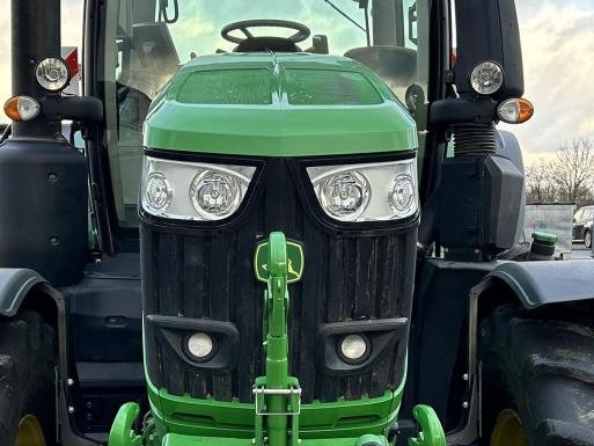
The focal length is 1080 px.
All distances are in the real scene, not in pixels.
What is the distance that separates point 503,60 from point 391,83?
396 mm

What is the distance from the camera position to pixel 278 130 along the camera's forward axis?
2.44 metres

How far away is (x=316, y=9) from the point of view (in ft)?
12.4

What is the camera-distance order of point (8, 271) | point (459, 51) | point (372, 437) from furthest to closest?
point (459, 51)
point (8, 271)
point (372, 437)

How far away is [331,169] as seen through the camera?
2.48m

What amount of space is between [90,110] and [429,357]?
1.39 metres

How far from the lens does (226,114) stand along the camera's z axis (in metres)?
2.50

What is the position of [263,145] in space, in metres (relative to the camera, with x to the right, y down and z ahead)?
(-0.08, -0.17, 2.43)

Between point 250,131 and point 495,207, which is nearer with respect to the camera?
point 250,131

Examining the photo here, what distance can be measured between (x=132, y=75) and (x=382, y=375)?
1.62 m

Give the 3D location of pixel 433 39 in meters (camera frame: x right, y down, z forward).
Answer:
(0.46, -0.62, 3.77)

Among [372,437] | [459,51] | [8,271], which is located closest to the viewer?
[372,437]

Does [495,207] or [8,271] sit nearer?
[8,271]

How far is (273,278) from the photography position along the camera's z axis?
7.66ft

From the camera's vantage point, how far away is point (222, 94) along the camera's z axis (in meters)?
2.66

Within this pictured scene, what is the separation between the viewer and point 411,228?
2631mm

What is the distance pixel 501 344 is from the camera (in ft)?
9.83

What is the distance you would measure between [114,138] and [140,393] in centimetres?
91

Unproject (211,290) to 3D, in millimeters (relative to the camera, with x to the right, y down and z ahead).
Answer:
(-203, 158, 2534)

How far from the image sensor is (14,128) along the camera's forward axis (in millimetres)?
3582

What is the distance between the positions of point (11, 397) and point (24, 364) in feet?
0.55

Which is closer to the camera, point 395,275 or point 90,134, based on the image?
point 395,275

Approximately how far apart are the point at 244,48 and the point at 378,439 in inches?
69.2
